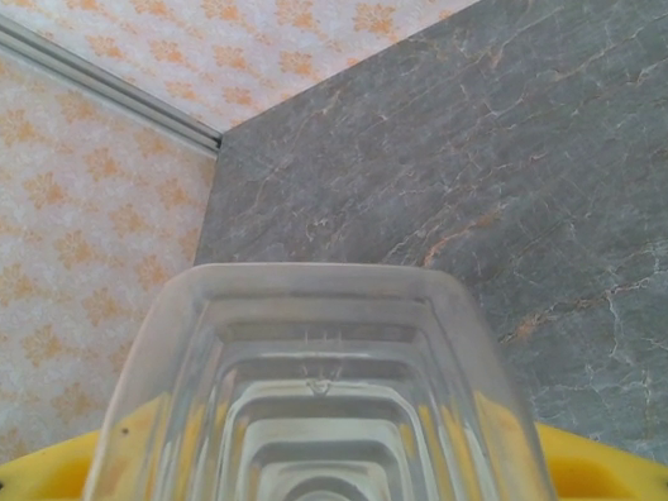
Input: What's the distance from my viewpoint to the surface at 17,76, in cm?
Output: Its depth is about 70.0 cm.
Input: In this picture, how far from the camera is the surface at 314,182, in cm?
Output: I'd estimate 61.5 cm.
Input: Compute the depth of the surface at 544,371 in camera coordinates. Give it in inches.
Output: 13.7 in, roughly.
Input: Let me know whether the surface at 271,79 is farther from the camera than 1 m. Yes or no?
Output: No.
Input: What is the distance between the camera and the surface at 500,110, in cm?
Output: The depth is 44.5 cm.
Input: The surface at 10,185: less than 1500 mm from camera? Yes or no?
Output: Yes.
